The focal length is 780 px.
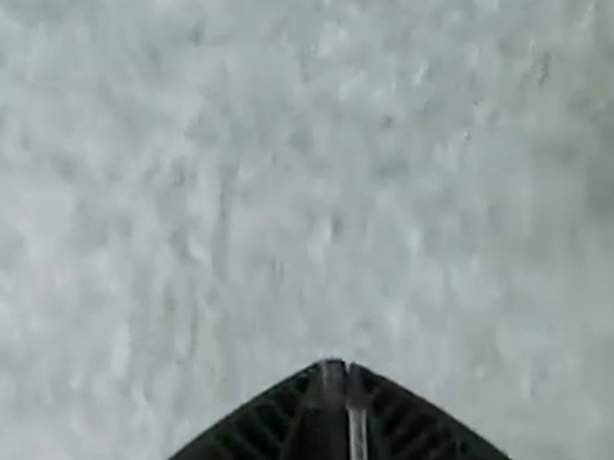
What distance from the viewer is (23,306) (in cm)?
22.7

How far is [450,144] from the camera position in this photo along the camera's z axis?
211mm

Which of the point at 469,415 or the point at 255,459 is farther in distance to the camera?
the point at 469,415

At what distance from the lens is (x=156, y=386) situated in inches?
8.97

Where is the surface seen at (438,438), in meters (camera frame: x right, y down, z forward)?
(0.018, 0.028, 0.106)

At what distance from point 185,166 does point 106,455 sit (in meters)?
0.087

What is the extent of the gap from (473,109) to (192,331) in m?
0.099

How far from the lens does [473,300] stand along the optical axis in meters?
0.217

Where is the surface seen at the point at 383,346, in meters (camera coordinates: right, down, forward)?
(0.021, 0.033, 0.221)

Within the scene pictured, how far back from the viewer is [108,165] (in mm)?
220

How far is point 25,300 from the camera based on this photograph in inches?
8.94

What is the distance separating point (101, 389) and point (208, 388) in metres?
0.030

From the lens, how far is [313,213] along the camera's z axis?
0.217 meters

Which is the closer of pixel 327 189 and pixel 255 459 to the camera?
pixel 255 459

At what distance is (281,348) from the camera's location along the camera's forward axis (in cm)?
22.3

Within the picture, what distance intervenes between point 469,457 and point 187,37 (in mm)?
148

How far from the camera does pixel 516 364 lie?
218mm

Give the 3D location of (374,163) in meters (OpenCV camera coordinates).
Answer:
(0.018, -0.018, 0.214)

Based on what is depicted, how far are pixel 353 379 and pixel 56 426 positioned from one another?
13.8 cm

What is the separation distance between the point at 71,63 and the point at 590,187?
143 millimetres
